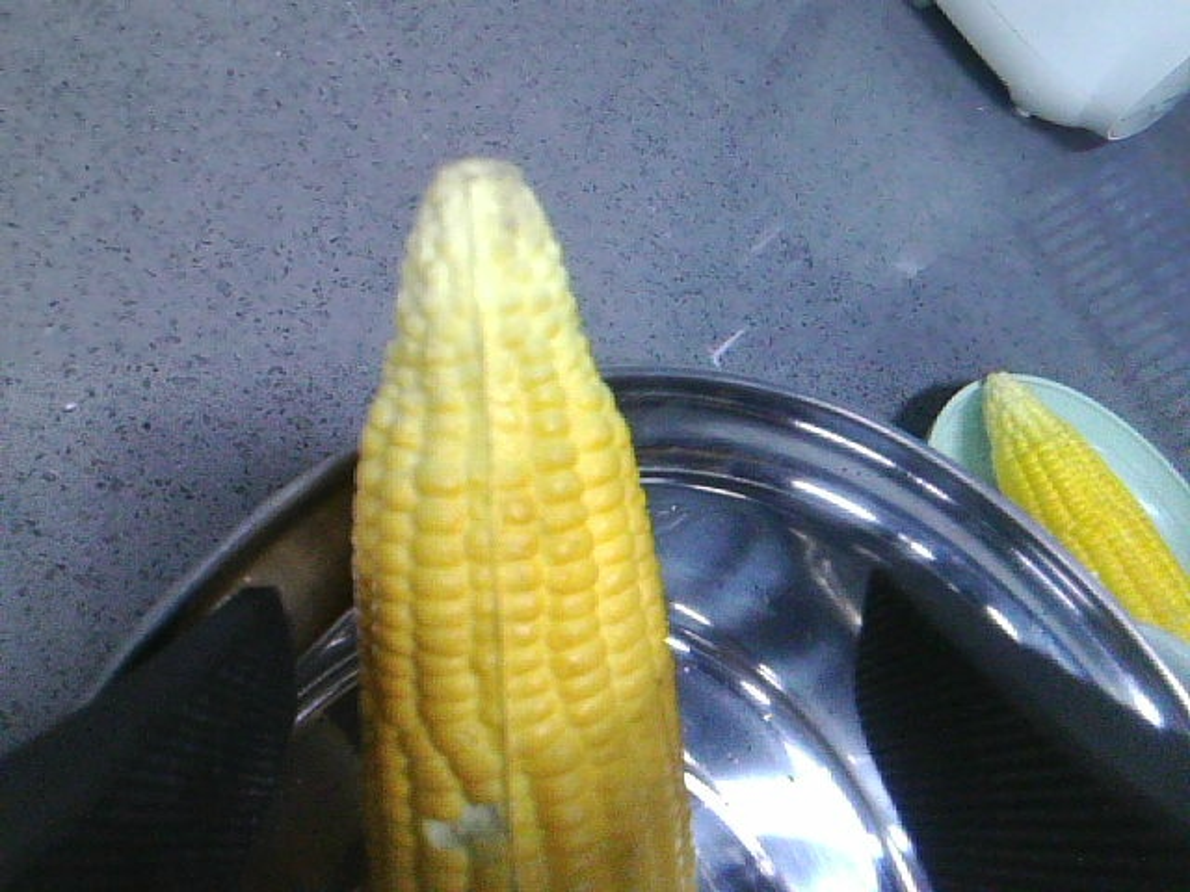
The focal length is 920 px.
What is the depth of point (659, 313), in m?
0.390
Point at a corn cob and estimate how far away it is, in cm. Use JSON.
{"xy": [517, 697], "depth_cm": 11.0}
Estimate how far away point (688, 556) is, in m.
0.204
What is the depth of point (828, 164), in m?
0.509
